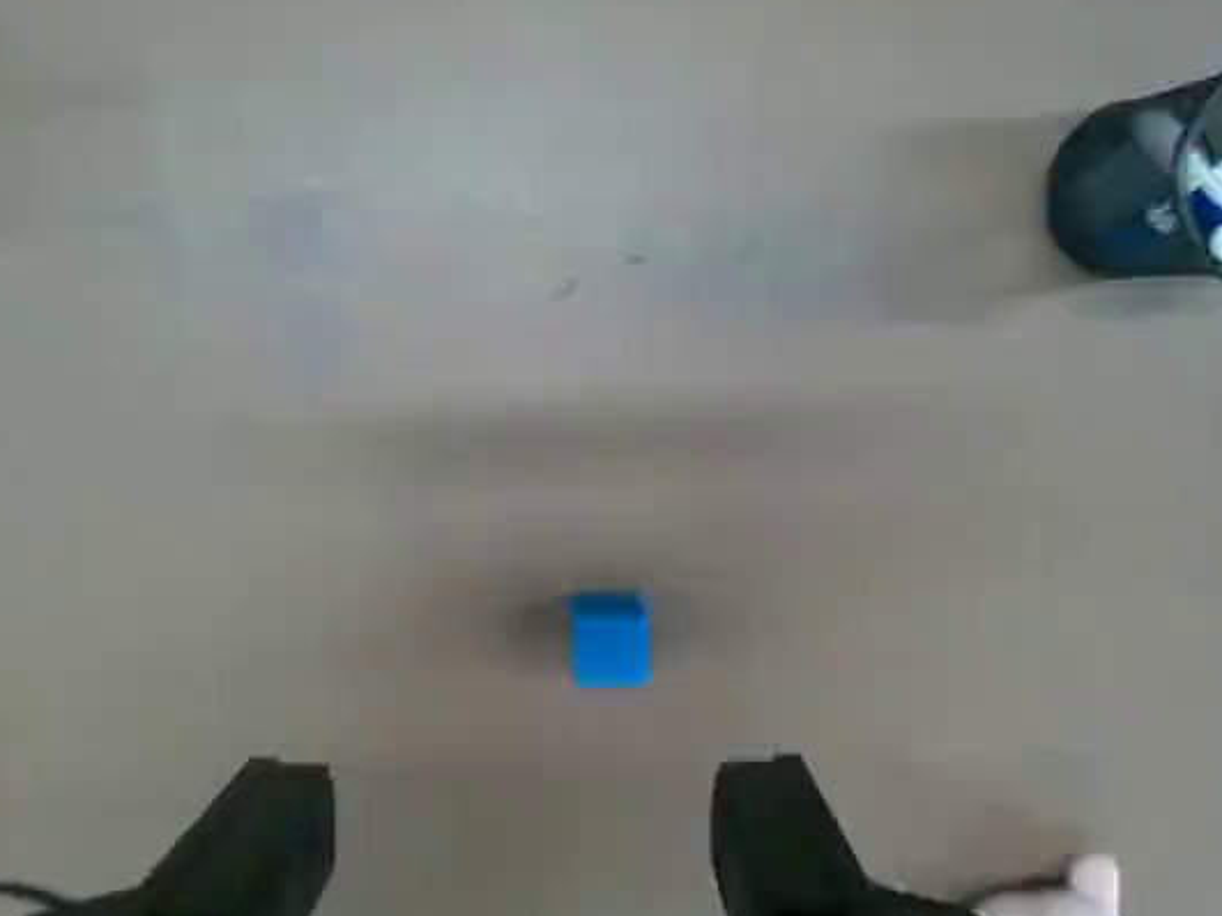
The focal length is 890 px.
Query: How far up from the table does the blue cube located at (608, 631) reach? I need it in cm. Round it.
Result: 4 centimeters
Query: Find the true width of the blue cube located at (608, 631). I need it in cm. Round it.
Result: 4 centimeters
